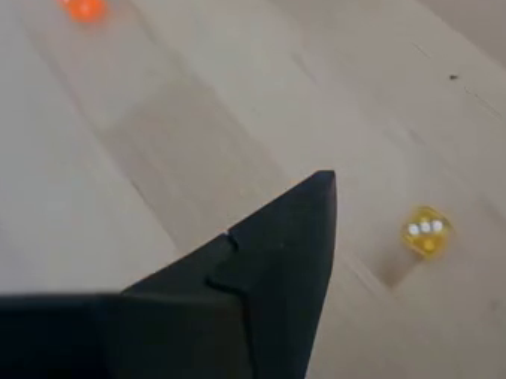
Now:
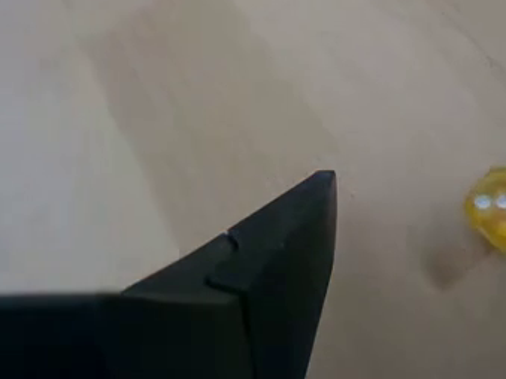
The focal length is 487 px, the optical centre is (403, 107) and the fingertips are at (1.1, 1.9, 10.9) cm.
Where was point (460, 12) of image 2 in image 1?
[385, 97]
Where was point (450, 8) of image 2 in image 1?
[377, 94]
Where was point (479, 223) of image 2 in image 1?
[411, 242]
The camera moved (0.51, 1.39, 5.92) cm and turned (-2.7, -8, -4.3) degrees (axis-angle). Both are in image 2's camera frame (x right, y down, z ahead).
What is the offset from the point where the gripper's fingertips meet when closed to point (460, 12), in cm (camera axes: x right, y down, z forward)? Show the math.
Match in image 1: (385, 97)
Lens distortion: small
Corrected for the turn = (385, 97) rotated by (2.7, 8, 4.3) degrees = (455, 75)
Disparity in y = 75 − 12 = 63 px
Pixels from centre = 75 − 107 = -32 px
Depth = (focal length × move down − pixels from centre × move ahead) ÷ disparity = (487 × 1.39 − (-32) × 5.92) ÷ 63 = (676.93 − (-189.44)) ÷ 63 = 866.37 ÷ 63 = 13.8 cm
Right of the camera = (x − centre x) × depth ÷ focal length = (460 − 403) × 13.8 ÷ 487 = 1.6 cm
Down from the camera = (y − centre y) × depth ÷ focal length = (12 − 107) × 13.8 ÷ 487 = -2.7 cm
Offset = (right, down, depth) − fingertips = (1.6, -2.7, 13.8) − (1.1, 1.9, 10.9) = (0.5, -4.6, 2.9) cm
If I closed now, would that point be between the fingertips? no
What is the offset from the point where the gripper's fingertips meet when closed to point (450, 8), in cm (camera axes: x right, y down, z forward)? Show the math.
Match in image 1: (377, 94)
Lens distortion: small
Corrected for the turn = (377, 94) rotated by (2.7, 8, 4.3) degrees = (447, 72)
Disparity in y = 72 − 8 = 64 px
Pixels from centre = 72 − 107 = -35 px
Depth = (focal length × move down − pixels from centre × move ahead) ÷ disparity = (487 × 1.39 − (-35) × 5.92) ÷ 64 = (676.93 − (-207.2)) ÷ 64 = 884.13 ÷ 64 = 13.8 cm
Right of the camera = (x − centre x) × depth ÷ focal length = (450 − 403) × 13.8 ÷ 487 = 1.3 cm
Down from the camera = (y − centre y) × depth ÷ focal length = (8 − 107) × 13.8 ÷ 487 = -2.8 cm
Offset = (right, down, depth) − fingertips = (1.3, -2.8, 13.8) − (1.1, 1.9, 10.9) = (0.2, -4.7, 2.9) cm
If I closed now, would that point be between the fingertips? no
